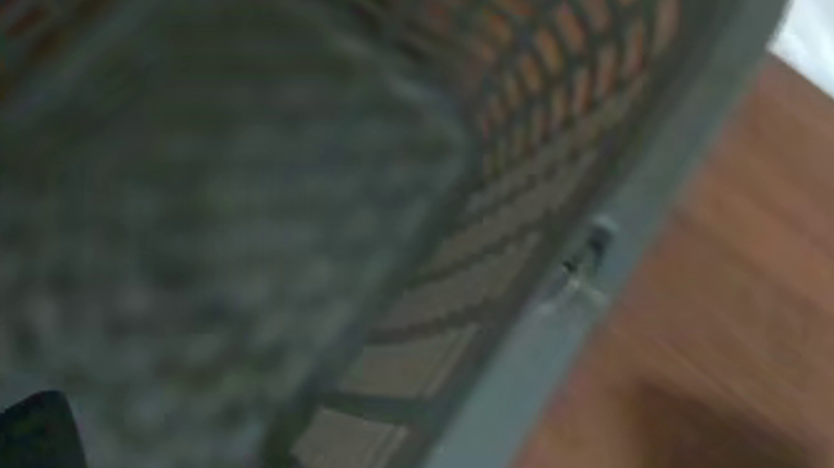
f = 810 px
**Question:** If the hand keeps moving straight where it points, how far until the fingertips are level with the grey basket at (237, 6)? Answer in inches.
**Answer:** Something like 16in.

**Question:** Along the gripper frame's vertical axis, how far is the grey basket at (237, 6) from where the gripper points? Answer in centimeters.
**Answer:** Move 7cm down.

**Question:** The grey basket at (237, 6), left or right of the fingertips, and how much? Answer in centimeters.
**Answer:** That's 15cm left.

